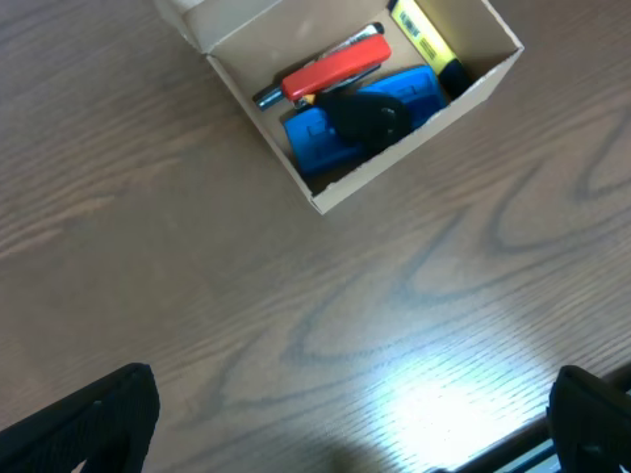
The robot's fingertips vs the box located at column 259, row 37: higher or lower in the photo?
The robot's fingertips are lower in the photo.
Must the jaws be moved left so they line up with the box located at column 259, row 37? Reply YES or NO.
YES
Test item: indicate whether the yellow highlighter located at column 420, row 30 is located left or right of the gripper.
The lateral correction needed for the yellow highlighter located at column 420, row 30 is to the right.
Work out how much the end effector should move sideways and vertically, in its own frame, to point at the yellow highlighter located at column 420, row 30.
To line the gripper up with the yellow highlighter located at column 420, row 30 in its own frame, it should move 6.5 centimetres to the right and 7.1 centimetres up.
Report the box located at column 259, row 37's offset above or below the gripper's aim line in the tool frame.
In the gripper's frame, the vertical correction needed to align with the box located at column 259, row 37 is 6.6 centimetres up.
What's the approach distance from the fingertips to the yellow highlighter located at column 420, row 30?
The fingertips would come level with the yellow highlighter located at column 420, row 30 after a forward move of 36.2 centimetres.
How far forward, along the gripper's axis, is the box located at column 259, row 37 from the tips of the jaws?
The fingertips would come level with the box located at column 259, row 37 after a forward move of 29.7 centimetres.
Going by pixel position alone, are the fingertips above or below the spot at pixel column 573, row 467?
In the frame, the fingertips are above the spot at pixel column 573, row 467.
